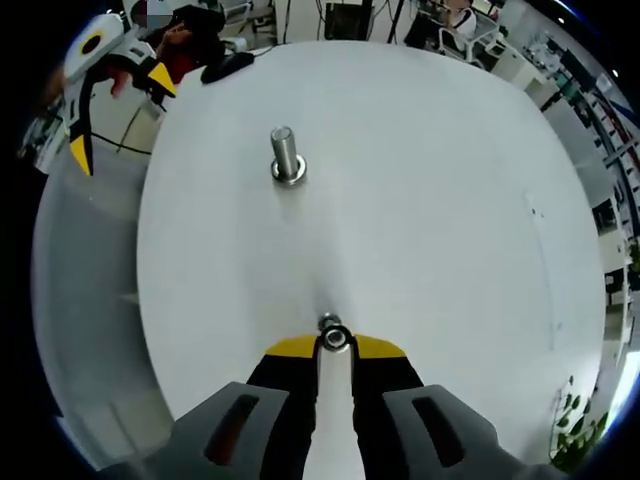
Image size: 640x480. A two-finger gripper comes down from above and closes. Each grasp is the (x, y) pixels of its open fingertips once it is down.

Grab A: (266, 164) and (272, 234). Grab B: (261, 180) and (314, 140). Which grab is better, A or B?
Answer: B

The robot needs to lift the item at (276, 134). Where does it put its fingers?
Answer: [[264, 163], [308, 153]]

